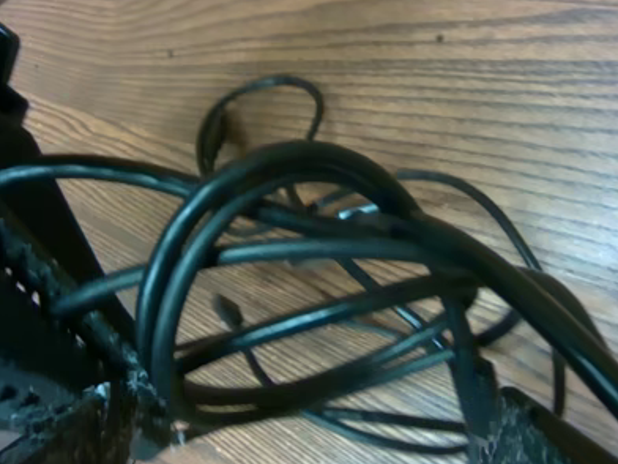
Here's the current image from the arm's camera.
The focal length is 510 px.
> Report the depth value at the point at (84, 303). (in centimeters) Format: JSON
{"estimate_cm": 10.6}
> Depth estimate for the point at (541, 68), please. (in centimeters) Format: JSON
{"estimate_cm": 23.7}
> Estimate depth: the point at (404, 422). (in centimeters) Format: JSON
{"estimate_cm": 24.6}
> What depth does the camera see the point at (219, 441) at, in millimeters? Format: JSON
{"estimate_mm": 301}
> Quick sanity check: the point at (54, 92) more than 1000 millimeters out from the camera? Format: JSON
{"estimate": false}
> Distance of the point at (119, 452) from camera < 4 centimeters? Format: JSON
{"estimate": false}
